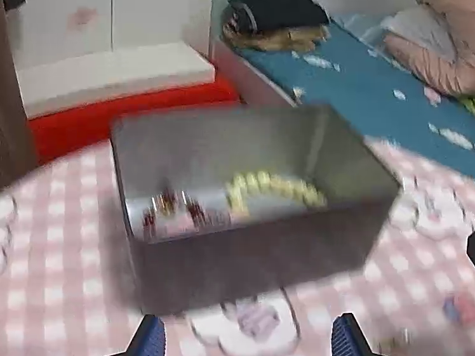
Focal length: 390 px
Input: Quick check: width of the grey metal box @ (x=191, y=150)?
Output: 114 mm
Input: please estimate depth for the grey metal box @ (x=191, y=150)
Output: 247 mm
